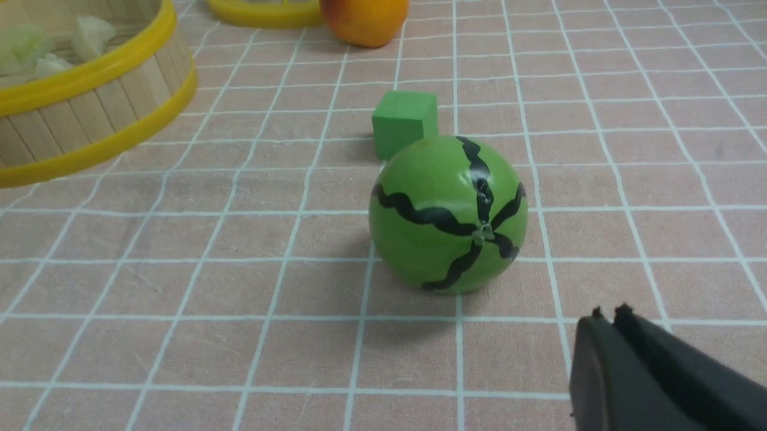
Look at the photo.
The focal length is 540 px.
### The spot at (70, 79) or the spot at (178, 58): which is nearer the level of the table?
The spot at (178, 58)

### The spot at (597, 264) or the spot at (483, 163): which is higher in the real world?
The spot at (483, 163)

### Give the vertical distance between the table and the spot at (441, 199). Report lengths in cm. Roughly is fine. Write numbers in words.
Seven centimetres

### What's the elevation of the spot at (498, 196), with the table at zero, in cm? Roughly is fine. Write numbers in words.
Six centimetres

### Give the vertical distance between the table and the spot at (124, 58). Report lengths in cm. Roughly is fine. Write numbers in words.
Six centimetres

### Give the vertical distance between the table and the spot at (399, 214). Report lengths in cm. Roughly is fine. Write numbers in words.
Six centimetres

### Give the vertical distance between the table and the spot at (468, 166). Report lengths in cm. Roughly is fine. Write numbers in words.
Seven centimetres

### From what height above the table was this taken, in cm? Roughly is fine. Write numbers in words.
Twenty-one centimetres

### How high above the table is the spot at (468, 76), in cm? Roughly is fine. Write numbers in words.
Zero centimetres

